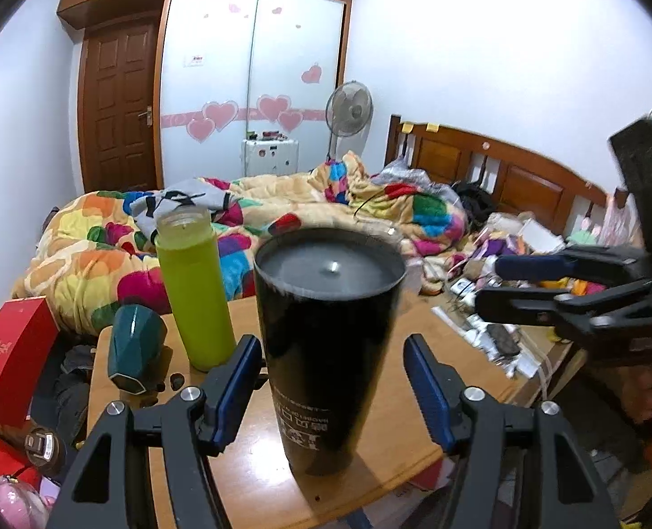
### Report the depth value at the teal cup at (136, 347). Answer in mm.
Depth: 237 mm.

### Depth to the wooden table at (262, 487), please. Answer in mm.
Roughly 178 mm.

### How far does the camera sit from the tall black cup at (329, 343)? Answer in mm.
It's about 93 mm away.

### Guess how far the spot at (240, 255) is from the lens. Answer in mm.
About 605 mm.

